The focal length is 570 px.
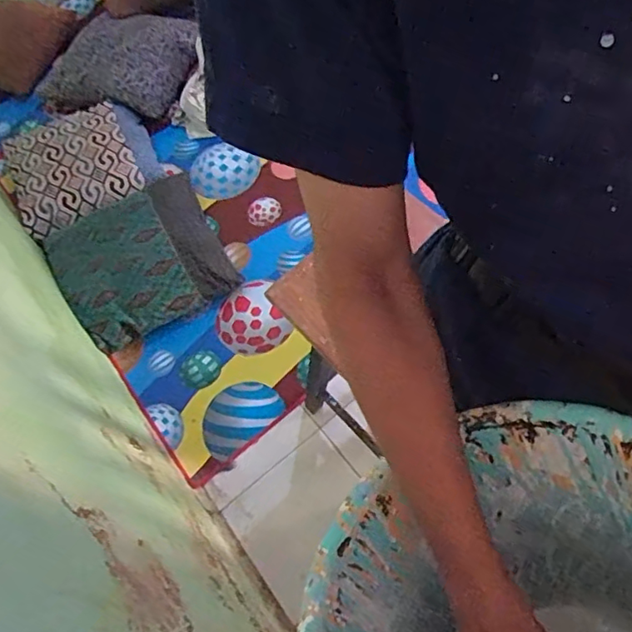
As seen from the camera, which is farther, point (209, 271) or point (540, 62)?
point (209, 271)

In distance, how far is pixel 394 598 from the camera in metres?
0.455

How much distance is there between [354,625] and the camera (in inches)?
16.12

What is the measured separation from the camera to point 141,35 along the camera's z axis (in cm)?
184.5

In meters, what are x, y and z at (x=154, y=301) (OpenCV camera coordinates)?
(-0.410, -0.038, 1.454)

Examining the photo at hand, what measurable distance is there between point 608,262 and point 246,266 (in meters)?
1.342

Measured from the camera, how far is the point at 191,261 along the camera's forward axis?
4.947 feet

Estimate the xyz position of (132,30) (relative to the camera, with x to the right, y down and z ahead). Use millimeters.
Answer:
(-603, -941, 1870)

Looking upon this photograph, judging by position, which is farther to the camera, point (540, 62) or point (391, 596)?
point (391, 596)

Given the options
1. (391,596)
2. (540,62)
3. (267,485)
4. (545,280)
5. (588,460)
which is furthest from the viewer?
(267,485)

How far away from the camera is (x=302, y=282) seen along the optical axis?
2.943 feet

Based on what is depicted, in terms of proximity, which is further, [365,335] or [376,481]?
[376,481]

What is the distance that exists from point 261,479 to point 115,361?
0.507 metres

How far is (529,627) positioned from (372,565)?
0.115 metres

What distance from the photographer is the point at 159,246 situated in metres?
1.470

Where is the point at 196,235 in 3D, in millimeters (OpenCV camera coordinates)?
(-332, -226, 1588)

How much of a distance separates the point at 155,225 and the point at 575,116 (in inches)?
55.68

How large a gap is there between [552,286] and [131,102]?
5.546ft

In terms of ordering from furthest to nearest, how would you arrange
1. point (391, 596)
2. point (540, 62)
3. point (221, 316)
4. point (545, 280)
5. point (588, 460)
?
point (221, 316) → point (391, 596) → point (588, 460) → point (545, 280) → point (540, 62)

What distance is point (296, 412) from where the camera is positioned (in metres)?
1.376

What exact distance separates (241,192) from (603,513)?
1408mm

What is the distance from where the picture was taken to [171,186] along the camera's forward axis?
1653 mm

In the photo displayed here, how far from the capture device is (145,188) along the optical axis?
1657 mm
